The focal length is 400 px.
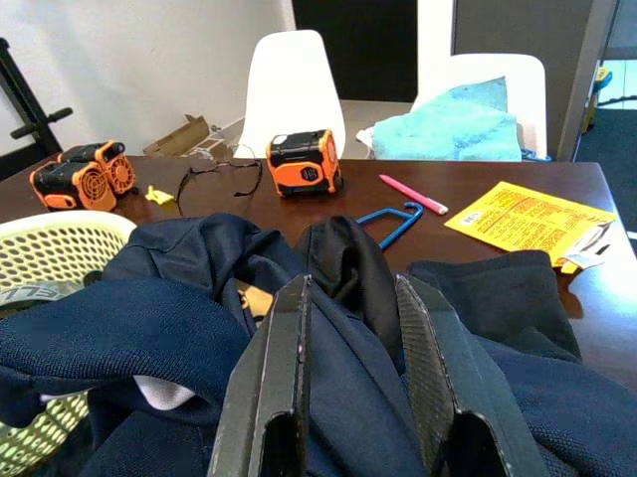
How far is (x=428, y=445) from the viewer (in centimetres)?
7.6

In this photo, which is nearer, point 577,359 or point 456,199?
point 577,359

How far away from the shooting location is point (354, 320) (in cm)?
21.7

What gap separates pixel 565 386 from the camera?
197 mm

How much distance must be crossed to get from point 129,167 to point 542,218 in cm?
64.8

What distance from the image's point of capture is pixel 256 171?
0.683 m

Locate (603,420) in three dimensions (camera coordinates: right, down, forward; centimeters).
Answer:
(12.0, 7.9, 17.0)

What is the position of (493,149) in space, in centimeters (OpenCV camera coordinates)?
(32.8, -15.7, 75.9)

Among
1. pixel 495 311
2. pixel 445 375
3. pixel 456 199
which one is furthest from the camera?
pixel 456 199

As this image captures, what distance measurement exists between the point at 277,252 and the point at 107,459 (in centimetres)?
13.9

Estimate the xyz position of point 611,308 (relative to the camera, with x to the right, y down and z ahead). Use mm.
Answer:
(246, 63, 339)

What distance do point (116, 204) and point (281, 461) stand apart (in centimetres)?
70.4

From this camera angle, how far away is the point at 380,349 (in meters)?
0.203

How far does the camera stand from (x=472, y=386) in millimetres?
69

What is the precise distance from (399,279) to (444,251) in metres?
0.347

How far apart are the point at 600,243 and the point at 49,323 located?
0.452 meters

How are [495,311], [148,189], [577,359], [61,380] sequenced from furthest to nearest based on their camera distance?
[148,189] > [495,311] > [577,359] > [61,380]

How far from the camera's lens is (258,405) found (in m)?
0.068

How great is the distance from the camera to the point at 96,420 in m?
0.220

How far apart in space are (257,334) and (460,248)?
1.281 ft

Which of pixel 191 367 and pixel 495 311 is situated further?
pixel 495 311

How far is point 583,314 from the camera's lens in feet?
1.114

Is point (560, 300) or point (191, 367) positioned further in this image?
point (560, 300)
